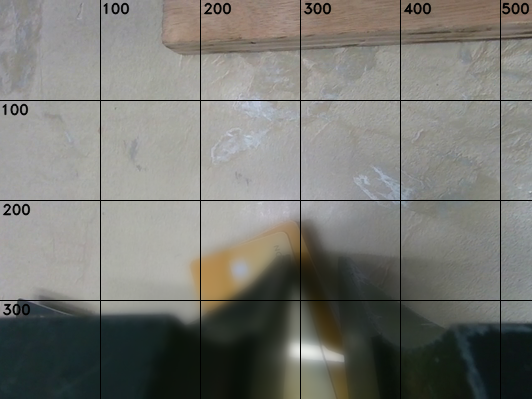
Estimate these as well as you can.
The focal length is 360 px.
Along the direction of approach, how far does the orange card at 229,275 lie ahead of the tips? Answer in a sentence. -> The orange card at 229,275 lies ahead of the gripper tips, along the gripper axis, by 0.006 m.
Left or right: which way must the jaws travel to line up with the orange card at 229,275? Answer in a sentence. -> Relative to the end effector, the orange card at 229,275 falls on the left.
